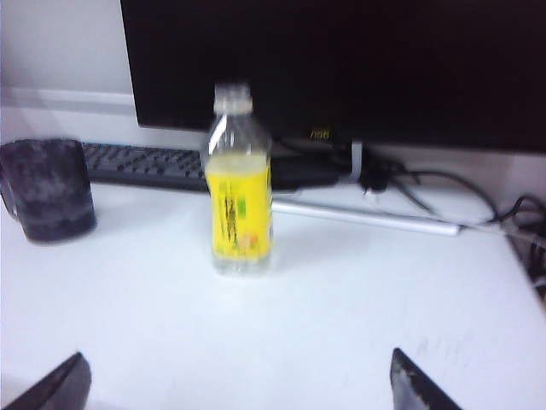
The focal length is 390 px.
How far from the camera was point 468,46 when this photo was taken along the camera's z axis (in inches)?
15.20

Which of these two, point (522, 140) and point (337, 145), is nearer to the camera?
point (522, 140)

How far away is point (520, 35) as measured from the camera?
1.199ft

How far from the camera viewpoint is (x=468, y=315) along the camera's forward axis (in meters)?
0.31

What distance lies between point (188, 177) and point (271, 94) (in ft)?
0.52

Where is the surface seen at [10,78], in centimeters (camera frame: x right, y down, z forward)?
(-49.1, -23.0, 71.3)

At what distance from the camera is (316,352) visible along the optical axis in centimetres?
27.2

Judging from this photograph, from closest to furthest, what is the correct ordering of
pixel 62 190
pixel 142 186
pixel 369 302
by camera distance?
pixel 369 302
pixel 62 190
pixel 142 186

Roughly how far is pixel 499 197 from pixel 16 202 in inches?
23.38

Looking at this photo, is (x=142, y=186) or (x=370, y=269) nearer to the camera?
(x=370, y=269)

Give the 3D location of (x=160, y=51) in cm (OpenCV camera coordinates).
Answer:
(-15.2, -19.8, 50.7)

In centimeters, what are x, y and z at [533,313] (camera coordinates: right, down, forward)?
(20.2, 8.6, 30.8)

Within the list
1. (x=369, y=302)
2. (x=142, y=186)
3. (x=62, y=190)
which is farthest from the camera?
(x=142, y=186)

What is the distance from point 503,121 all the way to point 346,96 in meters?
0.17

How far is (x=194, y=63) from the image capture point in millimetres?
498

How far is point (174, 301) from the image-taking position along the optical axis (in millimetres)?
324

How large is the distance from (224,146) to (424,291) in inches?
8.22

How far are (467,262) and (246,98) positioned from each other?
10.21 inches

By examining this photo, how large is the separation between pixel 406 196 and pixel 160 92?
1.191 ft

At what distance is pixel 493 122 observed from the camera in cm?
40.9

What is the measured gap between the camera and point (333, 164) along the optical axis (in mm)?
553

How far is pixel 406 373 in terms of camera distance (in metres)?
0.09

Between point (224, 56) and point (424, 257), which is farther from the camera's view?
point (224, 56)
